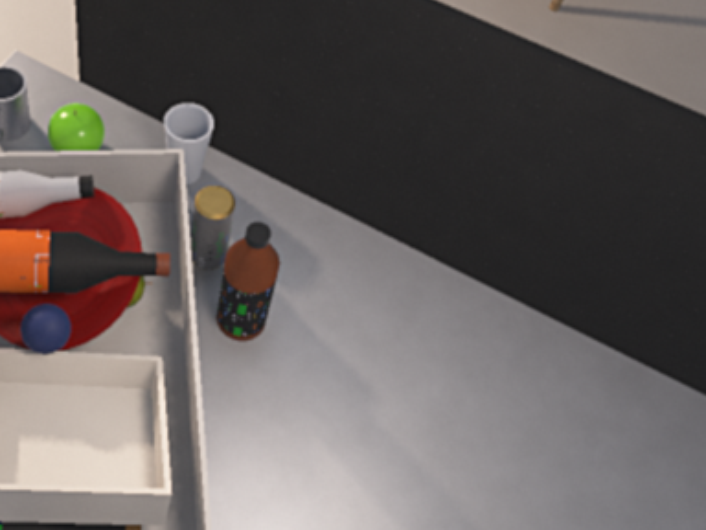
<question>How do the spot at 98,378 and the spot at 261,45 compare, which is closer to the camera?</question>
<answer>the spot at 98,378</answer>
<question>How do the spot at 50,523 and the spot at 103,201 compare, which is closer to the camera?</question>
<answer>the spot at 50,523</answer>
<question>Distance, the spot at 28,197 to the spot at 103,201? (Unit: cm) A rough figure will do. Spell it out.</question>
<answer>ten centimetres</answer>
<question>What is the depth value of the can at 212,227? (Unit: cm) A rough figure will do. Spell it out.</question>
<answer>one hundred twenty-seven centimetres</answer>
<question>Please report the distance between the lens and the spot at 28,197. (Unit: cm) A rough figure will do. Spell it out.</question>
<answer>one hundred twenty-three centimetres</answer>
<question>i need the depth for the spot at 212,221
(Unit: cm) A rough figure will do. Spell it out.</question>
<answer>one hundred twenty-six centimetres</answer>
<question>distance camera the spot at 177,229
(Unit: cm) A rough figure will do. Spell it out.</question>
<answer>one hundred thirty-eight centimetres</answer>
